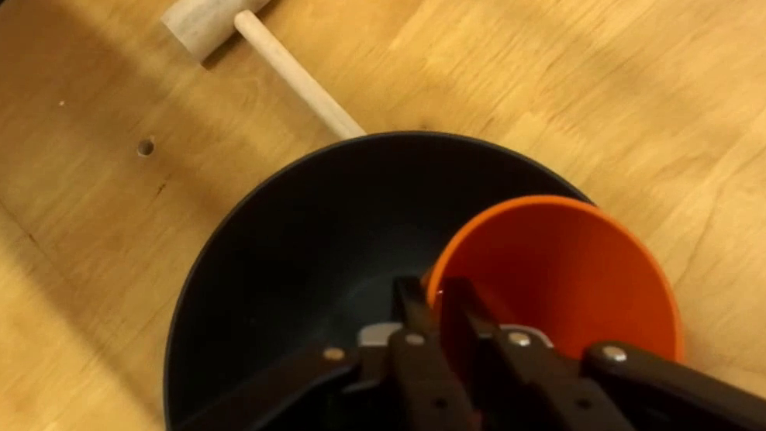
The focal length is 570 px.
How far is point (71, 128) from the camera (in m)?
0.33
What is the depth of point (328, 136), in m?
0.29
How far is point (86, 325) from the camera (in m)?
0.30
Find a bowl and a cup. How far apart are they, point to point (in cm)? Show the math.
Bowl: at (291, 263), depth ≈ 24.4 cm
Cup: at (582, 266), depth ≈ 18.4 cm
Difference across the image ≈ 9.8 cm
Depth difference = 24.4 - 18.4 = 6.0 cm
Distance = √(difference across the image² + depth difference²) = √(9.8² + 6.0²) = 11.5 cm
